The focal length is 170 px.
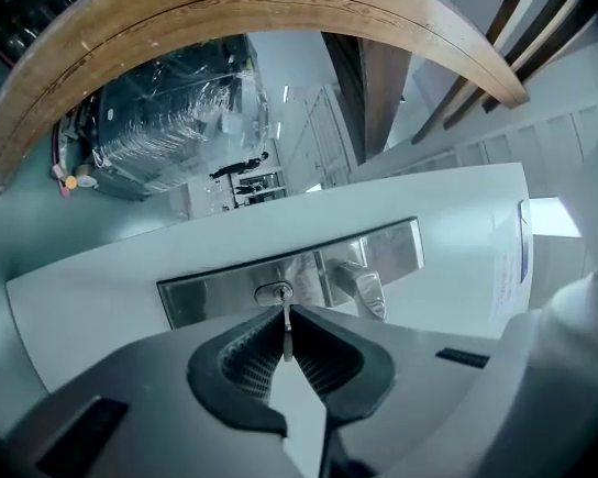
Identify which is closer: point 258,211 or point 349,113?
point 258,211

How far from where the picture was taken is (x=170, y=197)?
4.716ft

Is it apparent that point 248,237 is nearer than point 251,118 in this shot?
Yes

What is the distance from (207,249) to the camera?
0.160 metres

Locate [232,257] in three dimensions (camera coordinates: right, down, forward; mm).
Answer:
(-69, 20, 165)

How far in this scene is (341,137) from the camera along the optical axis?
2215mm

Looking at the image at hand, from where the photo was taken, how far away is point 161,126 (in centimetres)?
45.3

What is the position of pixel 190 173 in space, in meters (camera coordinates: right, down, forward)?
(-0.710, -0.429, 0.909)

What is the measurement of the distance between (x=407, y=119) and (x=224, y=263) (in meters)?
3.456

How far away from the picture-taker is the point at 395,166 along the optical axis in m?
1.573

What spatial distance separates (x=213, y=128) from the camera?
0.560m

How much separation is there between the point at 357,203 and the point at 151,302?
27.5 cm

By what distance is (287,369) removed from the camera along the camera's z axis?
7.40 inches

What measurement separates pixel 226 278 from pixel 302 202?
0.114m

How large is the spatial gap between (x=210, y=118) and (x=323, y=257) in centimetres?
71.3

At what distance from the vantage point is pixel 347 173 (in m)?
2.322

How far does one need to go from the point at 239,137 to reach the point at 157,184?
28.43 inches

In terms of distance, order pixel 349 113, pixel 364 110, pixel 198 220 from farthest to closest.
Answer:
1. pixel 349 113
2. pixel 364 110
3. pixel 198 220

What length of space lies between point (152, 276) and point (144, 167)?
2.964 ft

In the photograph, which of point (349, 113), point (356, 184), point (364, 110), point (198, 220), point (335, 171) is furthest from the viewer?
point (335, 171)

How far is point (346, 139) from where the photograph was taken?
211.0cm

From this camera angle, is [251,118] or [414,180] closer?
[414,180]

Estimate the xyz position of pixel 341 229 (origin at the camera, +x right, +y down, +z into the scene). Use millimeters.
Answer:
(48, -11, 188)
